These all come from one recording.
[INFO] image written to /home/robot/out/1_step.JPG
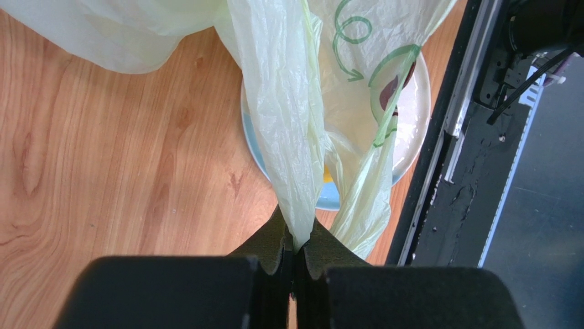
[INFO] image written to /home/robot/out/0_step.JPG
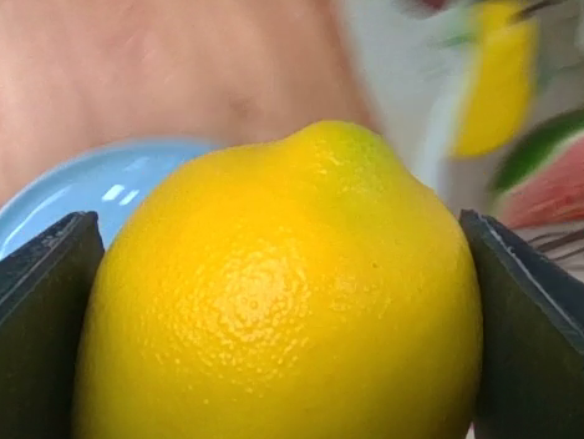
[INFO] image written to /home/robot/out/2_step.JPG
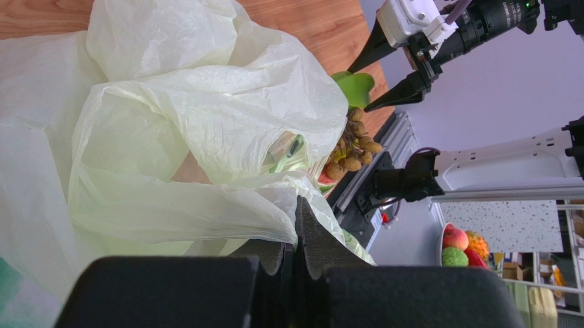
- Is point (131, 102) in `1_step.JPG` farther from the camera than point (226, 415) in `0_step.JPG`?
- yes
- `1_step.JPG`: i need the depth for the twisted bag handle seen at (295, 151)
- 8.9 cm
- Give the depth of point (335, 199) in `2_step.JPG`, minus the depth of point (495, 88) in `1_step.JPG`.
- 21.0 cm
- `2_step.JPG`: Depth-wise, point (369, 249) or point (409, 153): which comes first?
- point (369, 249)
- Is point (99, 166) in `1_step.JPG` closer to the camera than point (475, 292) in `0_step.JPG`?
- no
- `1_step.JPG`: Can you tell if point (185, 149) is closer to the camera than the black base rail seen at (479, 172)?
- yes
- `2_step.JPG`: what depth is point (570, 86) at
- 65.9 cm
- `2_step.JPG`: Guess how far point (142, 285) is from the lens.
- 3.2 cm
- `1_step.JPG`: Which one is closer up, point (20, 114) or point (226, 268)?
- point (226, 268)
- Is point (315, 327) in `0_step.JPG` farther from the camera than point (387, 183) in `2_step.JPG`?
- no
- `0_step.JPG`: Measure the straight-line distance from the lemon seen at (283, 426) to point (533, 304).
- 3.4 cm
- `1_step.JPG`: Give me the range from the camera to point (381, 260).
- 36.0 cm
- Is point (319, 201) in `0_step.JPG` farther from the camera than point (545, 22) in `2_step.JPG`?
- no
